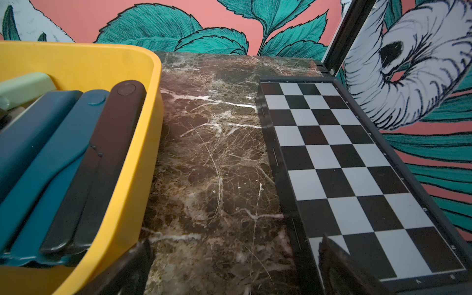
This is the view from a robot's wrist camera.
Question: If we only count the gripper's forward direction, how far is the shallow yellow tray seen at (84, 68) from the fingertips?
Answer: About 16.4 centimetres.

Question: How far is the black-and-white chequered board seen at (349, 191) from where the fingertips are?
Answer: That's about 11.9 centimetres.

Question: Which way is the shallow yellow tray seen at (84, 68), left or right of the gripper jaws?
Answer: Looks like left.

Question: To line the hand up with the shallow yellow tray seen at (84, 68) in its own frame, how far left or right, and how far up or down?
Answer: It's 18.8 centimetres to the left and 8.3 centimetres up.

